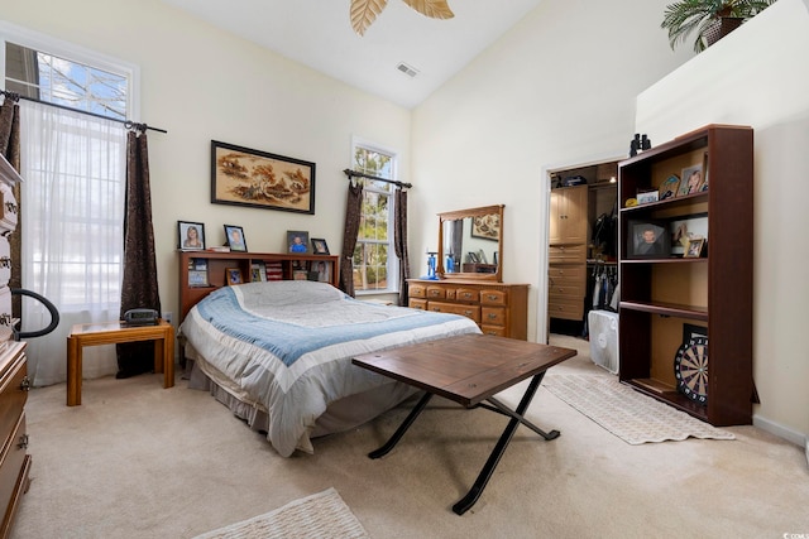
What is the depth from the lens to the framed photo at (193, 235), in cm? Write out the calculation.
Edges: (191, 221), (191, 250)
True span parallel to the image plane ≈ 28.2 cm
Span in pixels = 250 - 221 = 29 px
Focal length ≈ 360 px
Depth = focal length * true span / span in pixels = 360 * 28.2 / 29 = 350.1 cm
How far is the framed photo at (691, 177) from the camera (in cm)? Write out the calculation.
Edges: (692, 165), (688, 194)
True span parallel to the image plane ≈ 21.4 cm
Span in pixels = sqrt((692 - 688)^2 + (194 - 165)^2) = 29 px
Depth = focal length * true span / span in pixels = 360 * 21.4 / 29 = 265.7 cm
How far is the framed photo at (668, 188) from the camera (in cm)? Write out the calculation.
Edges: (671, 174), (671, 198)
True span parallel to the image plane ≈ 18.3 cm
Span in pixels = 198 - 174 = 24 px
Depth = focal length * true span / span in pixels = 360 * 18.3 / 24 = 274.5 cm
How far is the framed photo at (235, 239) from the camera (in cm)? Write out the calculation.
Edges: (233, 225), (237, 251)
True span parallel to the image plane ≈ 28.3 cm
Span in pixels = sqrt((237 - 233)^2 + (251 - 225)^2) = 26 px
Depth = focal length * true span / span in pixels = 360 * 28.3 / 26 = 391.8 cm
